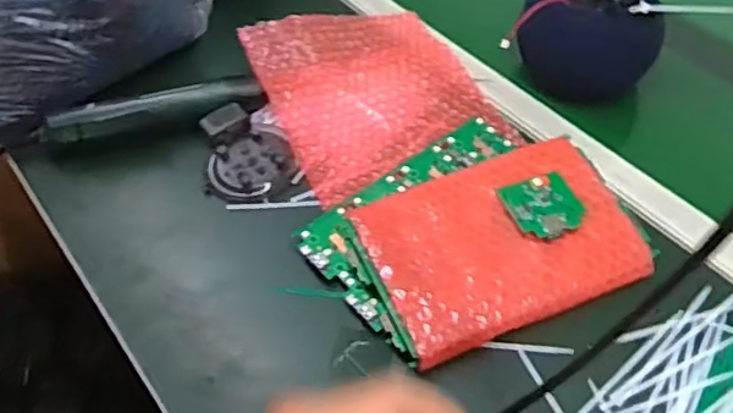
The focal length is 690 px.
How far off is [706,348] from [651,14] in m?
0.306

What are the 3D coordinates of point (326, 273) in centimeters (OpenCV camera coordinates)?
(-3.1, 5.3, 54.7)

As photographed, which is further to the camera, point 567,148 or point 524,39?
point 524,39

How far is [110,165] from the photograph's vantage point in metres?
0.739

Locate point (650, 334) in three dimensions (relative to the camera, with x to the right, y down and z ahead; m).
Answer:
(0.209, 0.094, 0.510)

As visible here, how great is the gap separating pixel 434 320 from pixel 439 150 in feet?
0.621

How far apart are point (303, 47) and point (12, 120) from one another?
0.959ft

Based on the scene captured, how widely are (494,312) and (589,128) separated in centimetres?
31.9

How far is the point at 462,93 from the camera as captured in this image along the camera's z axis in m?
0.681

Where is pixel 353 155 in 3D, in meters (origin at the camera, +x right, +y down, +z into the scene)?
(-0.012, -0.046, 0.634)

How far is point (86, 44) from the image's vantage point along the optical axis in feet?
2.137

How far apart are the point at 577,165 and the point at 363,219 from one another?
0.180 metres

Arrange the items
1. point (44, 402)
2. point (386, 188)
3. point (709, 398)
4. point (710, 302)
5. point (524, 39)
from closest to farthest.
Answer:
point (709, 398) < point (710, 302) < point (386, 188) < point (524, 39) < point (44, 402)

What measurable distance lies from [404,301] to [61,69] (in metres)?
0.410

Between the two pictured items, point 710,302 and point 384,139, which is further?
point 384,139

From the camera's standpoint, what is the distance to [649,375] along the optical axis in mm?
488

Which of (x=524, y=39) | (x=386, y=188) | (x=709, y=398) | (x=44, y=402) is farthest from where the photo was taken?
(x=44, y=402)

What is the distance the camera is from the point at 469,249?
0.520 m

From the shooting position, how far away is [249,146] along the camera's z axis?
64.7 cm

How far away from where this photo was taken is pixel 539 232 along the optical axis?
0.526 m

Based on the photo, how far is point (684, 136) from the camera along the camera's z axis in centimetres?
71.7

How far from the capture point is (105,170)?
2.399 ft
